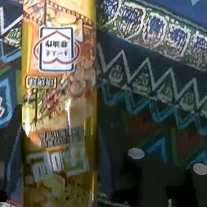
[request] Need depth of the long yellow cracker pack @ x=58, y=55 from the camera.
A) 10 cm B) 15 cm
[reply] A
[request] From this vantage point, how far off is the patterned tablecloth @ x=193, y=40?
A) 14 cm B) 28 cm C) 117 cm D) 57 cm
[reply] A
[request] For the spot at pixel x=126, y=77 and the spot at pixel x=27, y=116, which is farther from the camera?
A) the spot at pixel x=27, y=116 B) the spot at pixel x=126, y=77
[reply] B
[request] For my depth test, please say which of the spot at pixel x=54, y=31 and the spot at pixel x=170, y=138 is the farther object.
A) the spot at pixel x=54, y=31 B) the spot at pixel x=170, y=138
[reply] B
